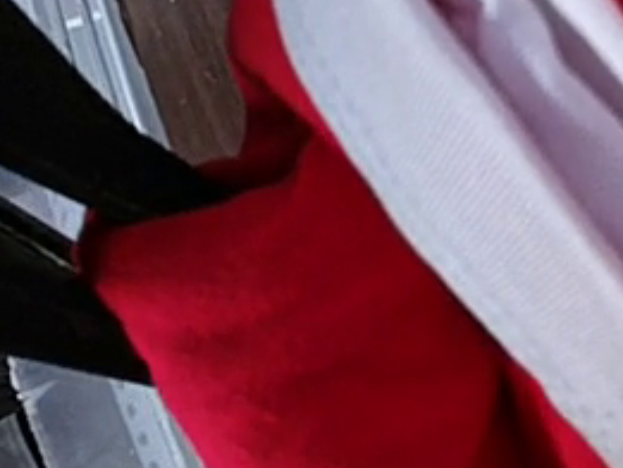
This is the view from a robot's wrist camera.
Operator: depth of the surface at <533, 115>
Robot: roughly 55 mm
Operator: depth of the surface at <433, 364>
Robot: roughly 81 mm
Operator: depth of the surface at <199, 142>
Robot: roughly 183 mm
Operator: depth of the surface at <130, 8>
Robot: roughly 206 mm
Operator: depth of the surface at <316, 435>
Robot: roughly 78 mm
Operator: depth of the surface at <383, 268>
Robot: roughly 80 mm
